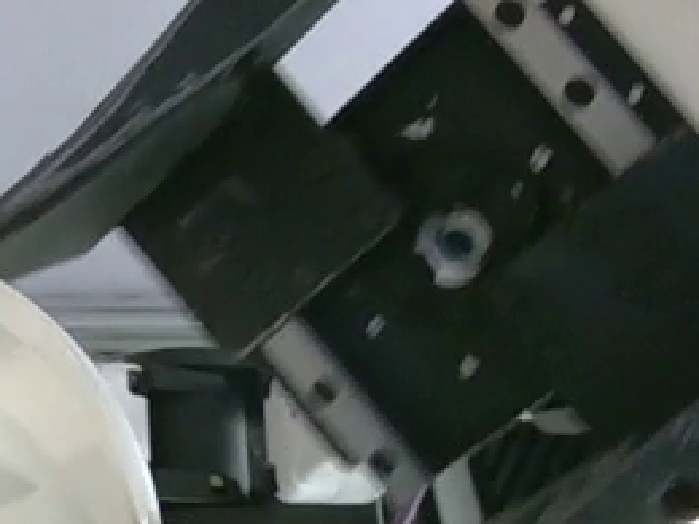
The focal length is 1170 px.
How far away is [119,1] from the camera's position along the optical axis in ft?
2.342

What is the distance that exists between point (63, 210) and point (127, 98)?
0.023m

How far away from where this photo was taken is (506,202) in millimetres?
250

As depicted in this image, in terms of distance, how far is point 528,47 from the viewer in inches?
9.54

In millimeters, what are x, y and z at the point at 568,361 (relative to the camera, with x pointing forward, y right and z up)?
(237, 42, -20)

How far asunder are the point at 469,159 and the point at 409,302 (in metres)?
0.032

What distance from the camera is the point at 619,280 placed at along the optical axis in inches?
9.18

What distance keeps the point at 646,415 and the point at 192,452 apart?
1.101 feet

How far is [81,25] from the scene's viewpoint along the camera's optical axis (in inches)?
28.37

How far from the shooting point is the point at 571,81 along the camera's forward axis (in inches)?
9.46

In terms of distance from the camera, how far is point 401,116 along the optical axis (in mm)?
252

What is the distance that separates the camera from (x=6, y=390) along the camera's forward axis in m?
0.146

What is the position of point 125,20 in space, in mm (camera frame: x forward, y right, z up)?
(724, -140, 149)

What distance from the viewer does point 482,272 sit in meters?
0.252

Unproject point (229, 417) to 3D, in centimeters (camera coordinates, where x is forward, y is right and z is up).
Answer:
(54.4, -5.7, -7.3)
